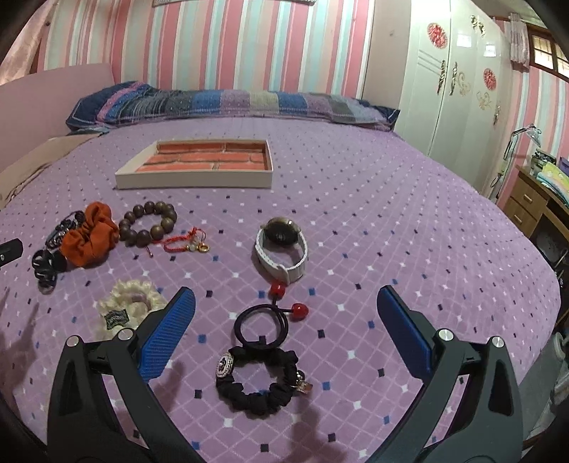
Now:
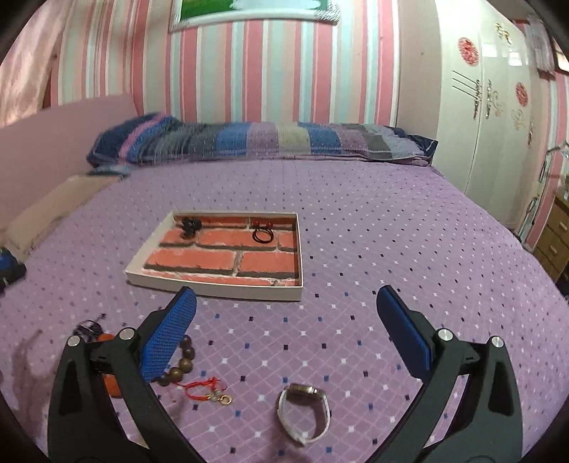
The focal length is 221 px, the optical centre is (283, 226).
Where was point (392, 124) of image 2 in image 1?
[358, 96]
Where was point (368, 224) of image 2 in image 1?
[329, 154]
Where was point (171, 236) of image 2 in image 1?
[155, 159]
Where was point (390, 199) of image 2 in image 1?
[350, 143]
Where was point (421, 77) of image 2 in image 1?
[388, 55]
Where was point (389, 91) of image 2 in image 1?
[358, 67]
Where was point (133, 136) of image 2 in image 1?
[112, 101]
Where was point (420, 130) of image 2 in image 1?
[384, 101]
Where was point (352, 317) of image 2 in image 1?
[317, 199]
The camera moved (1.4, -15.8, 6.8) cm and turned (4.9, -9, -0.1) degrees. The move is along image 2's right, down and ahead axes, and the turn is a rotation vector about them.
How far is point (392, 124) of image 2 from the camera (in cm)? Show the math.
Match in image 1: (358, 96)
Lens distortion: too large to triangulate
Depth by eye ≈ 155.3 cm
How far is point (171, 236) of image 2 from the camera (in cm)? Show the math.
Match in image 1: (155, 159)
Lens distortion: too large to triangulate
Depth by eye ≈ 48.9 cm
